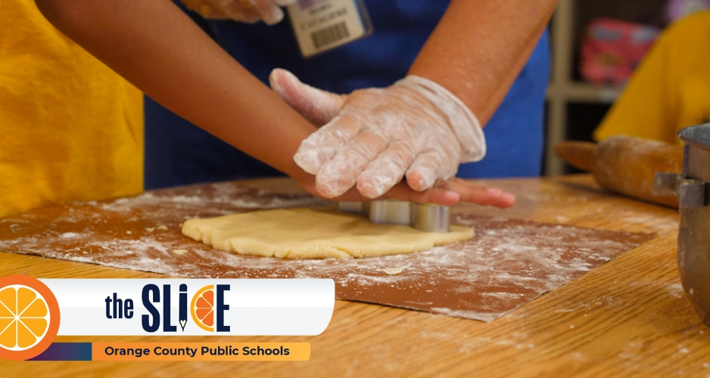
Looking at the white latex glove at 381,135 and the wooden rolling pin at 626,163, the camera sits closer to the white latex glove.
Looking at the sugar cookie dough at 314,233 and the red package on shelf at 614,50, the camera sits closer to the sugar cookie dough.
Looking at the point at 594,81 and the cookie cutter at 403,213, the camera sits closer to the cookie cutter at 403,213.
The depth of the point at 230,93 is 810 millimeters.
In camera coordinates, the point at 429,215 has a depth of 830 millimeters.
